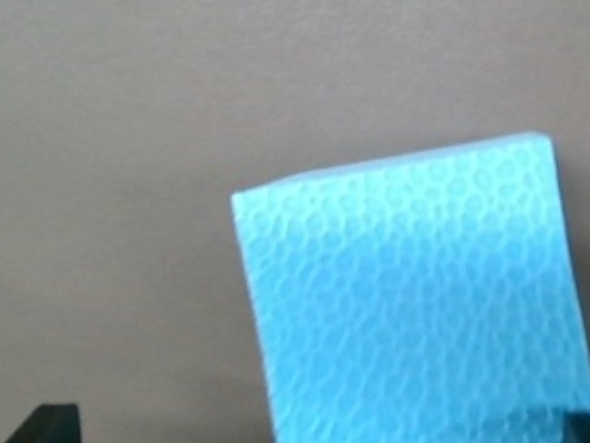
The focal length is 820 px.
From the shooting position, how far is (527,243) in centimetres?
16.5

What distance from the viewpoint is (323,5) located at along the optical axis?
0.675 feet

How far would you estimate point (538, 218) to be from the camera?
6.48 inches

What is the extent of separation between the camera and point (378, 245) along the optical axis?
0.561ft

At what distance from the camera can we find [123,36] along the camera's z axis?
0.220 metres

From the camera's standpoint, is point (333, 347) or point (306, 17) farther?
point (306, 17)

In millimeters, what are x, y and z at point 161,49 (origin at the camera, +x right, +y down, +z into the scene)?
(-35, -46, 218)

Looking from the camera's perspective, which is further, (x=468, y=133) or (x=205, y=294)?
(x=205, y=294)

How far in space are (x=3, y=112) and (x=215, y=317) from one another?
0.081m

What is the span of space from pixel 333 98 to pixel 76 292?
0.289 ft

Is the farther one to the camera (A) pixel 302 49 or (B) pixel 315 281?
(A) pixel 302 49

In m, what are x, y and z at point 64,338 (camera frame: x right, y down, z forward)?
(-0.062, 0.031, 0.234)

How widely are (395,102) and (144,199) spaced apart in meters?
0.072

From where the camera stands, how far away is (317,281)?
0.570 ft

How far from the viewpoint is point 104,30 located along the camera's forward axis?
0.221m

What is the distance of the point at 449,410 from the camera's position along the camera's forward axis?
169mm

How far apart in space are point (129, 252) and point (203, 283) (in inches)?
0.87
